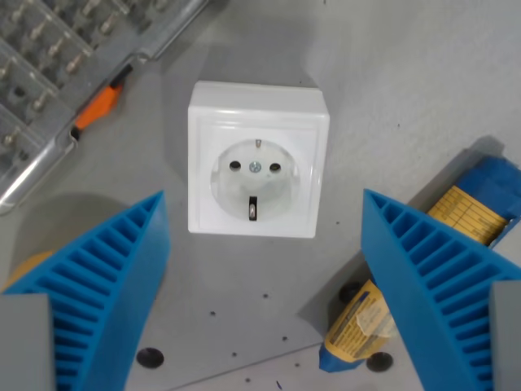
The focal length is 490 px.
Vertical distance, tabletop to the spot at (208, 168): 4.8 cm
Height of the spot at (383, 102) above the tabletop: 0.0 cm
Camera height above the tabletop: 24.8 cm
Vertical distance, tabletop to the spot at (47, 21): 1.9 cm
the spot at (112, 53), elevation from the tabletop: 1.9 cm
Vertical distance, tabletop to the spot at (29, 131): 1.9 cm
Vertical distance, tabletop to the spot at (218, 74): 0.0 cm
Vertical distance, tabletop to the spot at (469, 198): 2.0 cm
